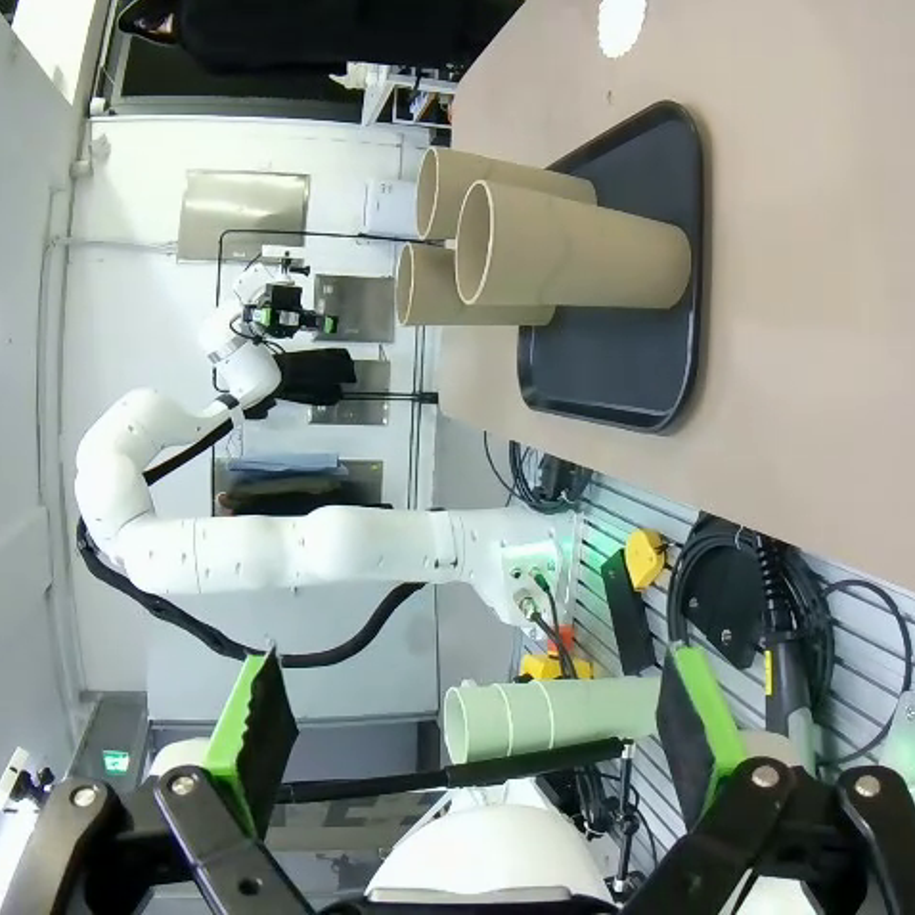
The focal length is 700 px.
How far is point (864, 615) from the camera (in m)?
0.485
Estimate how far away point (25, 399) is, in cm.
318.8
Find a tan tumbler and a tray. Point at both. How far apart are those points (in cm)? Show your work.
Tan tumbler: at (529, 249), depth ≈ 43.1 cm
Tray: at (619, 368), depth ≈ 58.1 cm
Gap across the image ≈ 10.5 cm
Depth gap = 58.1 - 43.1 = 15.0 cm
Distance = √(gap across the image² + depth gap²) = √(10.5² + 15.0²) = 18.3 cm
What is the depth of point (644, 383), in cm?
54.1
